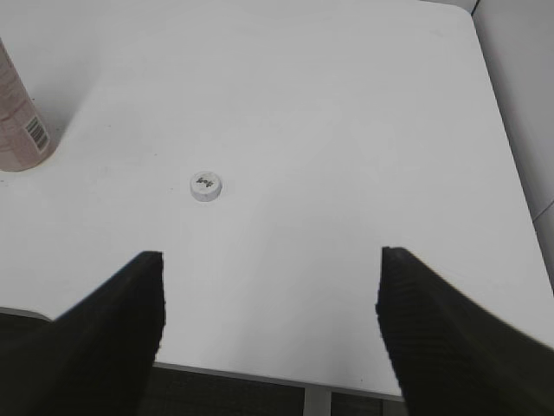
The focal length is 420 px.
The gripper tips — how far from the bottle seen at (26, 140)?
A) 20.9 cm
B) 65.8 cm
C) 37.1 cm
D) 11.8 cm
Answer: C) 37.1 cm
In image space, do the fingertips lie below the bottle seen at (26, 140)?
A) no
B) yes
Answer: B) yes
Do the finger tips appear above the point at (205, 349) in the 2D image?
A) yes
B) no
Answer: A) yes
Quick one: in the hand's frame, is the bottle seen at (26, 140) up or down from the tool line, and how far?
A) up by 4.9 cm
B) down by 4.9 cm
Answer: B) down by 4.9 cm
